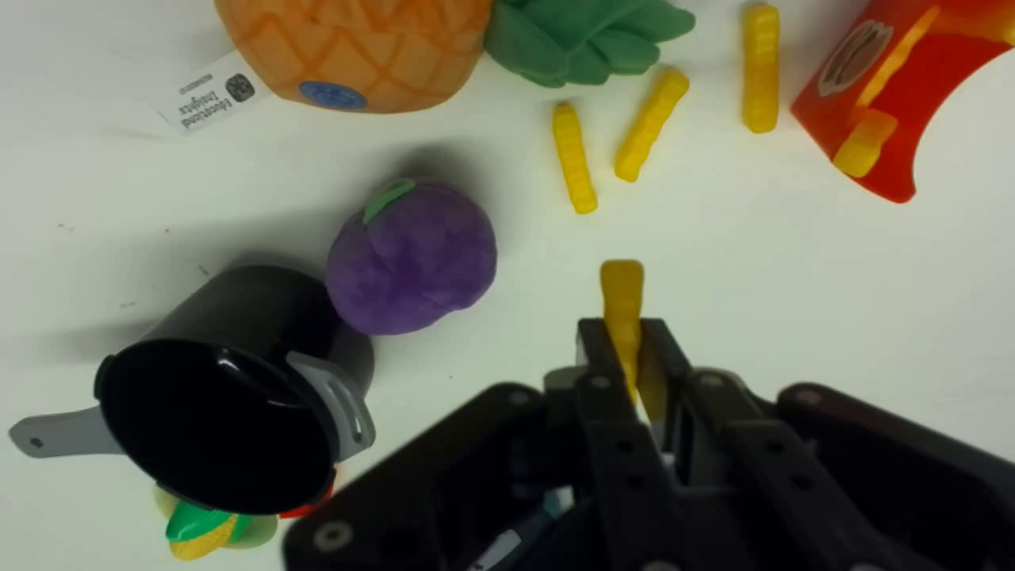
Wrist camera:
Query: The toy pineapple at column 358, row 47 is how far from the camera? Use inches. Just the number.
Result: 7.6
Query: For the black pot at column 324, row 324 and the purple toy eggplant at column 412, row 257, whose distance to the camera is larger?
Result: black pot
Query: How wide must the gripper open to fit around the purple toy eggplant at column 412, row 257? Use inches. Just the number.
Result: 3.2
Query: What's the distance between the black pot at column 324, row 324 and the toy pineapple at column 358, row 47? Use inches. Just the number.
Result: 6.0
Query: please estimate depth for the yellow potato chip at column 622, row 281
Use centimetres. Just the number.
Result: 17.3
